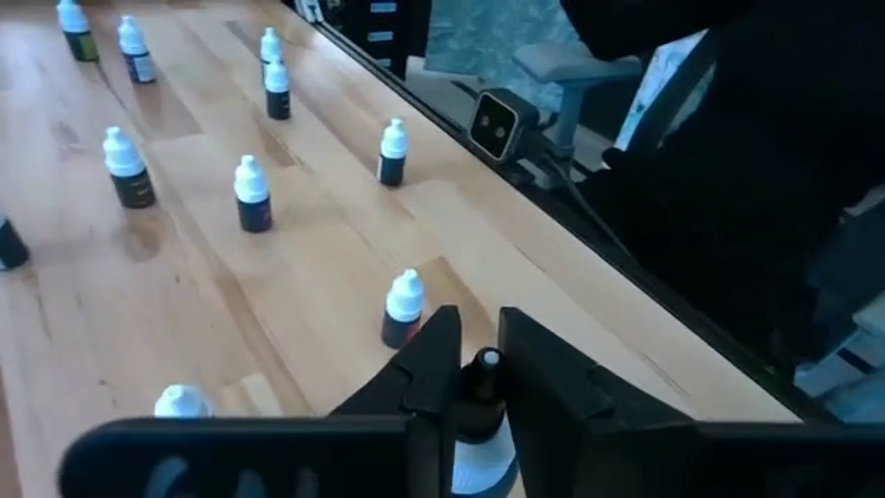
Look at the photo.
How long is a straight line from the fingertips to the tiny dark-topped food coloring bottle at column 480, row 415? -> 0.020 metres
